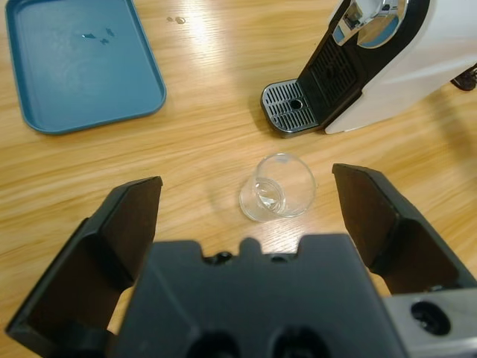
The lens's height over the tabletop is 291 mm.
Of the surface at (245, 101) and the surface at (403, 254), the surface at (245, 101) is lower.
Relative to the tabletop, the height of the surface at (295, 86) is 27 mm.
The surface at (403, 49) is 167 mm above the tabletop.
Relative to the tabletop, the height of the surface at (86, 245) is 210 mm.
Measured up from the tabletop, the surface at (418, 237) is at 234 mm.
